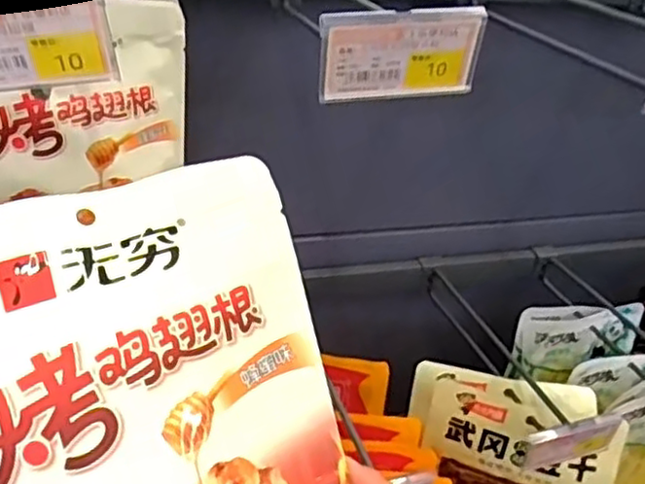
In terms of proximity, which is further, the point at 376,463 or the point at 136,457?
the point at 376,463

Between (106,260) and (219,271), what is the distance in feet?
0.150

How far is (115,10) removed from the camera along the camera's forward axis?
487 millimetres

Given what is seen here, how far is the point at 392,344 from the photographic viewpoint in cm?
87.5

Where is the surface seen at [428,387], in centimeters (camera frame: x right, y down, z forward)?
(9.9, 13.6, 64.1)

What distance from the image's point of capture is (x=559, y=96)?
2.268ft

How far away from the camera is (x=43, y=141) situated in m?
0.490

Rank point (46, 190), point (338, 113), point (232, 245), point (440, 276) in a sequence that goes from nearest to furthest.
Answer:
1. point (232, 245)
2. point (46, 190)
3. point (338, 113)
4. point (440, 276)

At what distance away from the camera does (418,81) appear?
346 mm

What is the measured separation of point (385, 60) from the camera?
0.332 m

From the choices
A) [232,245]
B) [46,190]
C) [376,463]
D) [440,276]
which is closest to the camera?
[232,245]

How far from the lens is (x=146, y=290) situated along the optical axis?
277 millimetres

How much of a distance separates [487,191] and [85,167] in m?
0.450

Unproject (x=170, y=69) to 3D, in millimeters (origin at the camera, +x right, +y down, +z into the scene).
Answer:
(-114, -129, 512)

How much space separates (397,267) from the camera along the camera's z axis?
0.770 metres

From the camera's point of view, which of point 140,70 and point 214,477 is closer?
point 214,477

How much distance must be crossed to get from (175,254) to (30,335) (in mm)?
63

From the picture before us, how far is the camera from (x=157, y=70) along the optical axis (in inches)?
19.98

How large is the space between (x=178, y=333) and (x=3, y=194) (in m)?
0.288

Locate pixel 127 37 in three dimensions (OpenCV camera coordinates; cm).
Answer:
(-14.1, -14.8, 49.5)

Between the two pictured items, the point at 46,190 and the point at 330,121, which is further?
the point at 330,121

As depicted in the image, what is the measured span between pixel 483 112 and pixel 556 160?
0.332 feet

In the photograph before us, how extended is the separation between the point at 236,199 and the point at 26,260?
8.8cm
